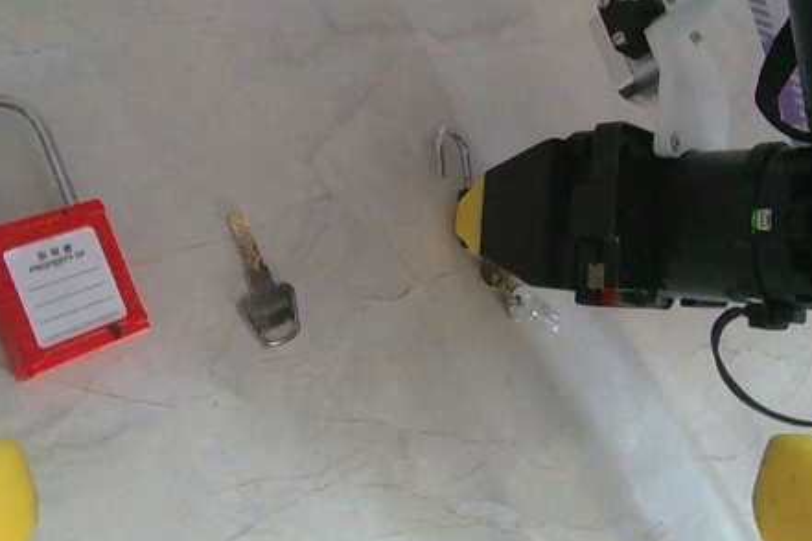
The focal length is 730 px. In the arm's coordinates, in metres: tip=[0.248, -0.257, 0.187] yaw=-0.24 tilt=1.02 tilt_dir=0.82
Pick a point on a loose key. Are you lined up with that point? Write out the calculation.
Loose key: at (264, 287)
Where the gripper would land, going straight down: (43, 492)
Error right in the picture ≈ 0.067 m
Error up in the picture ≈ 0.073 m
Picture right, in the arm's axes = (cos(yaw), sin(yaw)) = (cos(-0.24), sin(-0.24)) = (0.971, -0.238)
Picture up, in the arm's axes = (-sin(yaw), cos(yaw)) = (0.238, 0.971)
Move = error right × picture right + error up × picture up = 0.067 × (0.971, -0.238) + 0.073 × (0.238, 0.971) = (0.082, 0.055) m
New position = tip + move = (0.248, -0.257) + (0.082, 0.055) = (0.330, -0.202) m
Distance to move = √(0.082² + 0.055²) = 0.099 m
Lined up (within 0.02 m)? 0.099 ≥ 0.02, so no
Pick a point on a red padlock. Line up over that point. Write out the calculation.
Red padlock: at (54, 287)
Where the gripper would land, going straight down: (43, 492)
Error right in the picture ≈ -0.012 m
Error up in the picture ≈ 0.056 m
Picture right, in the arm's axes = (cos(yaw), sin(yaw)) = (cos(-0.24), sin(-0.24)) = (0.971, -0.238)
Picture up, in the arm's axes = (-sin(yaw), cos(yaw)) = (0.238, 0.971)
Move = error right × picture right + error up × picture up = -0.012 × (0.971, -0.238) + 0.056 × (0.238, 0.971) = (0.002, 0.057) m
New position = tip + move = (0.248, -0.257) + (0.002, 0.057) = (0.250, -0.200) m
Distance to move = √(0.002² + 0.057²) = 0.057 m
Lined up to begin with (within 0.02 m)? 0.057 ≥ 0.02, so no
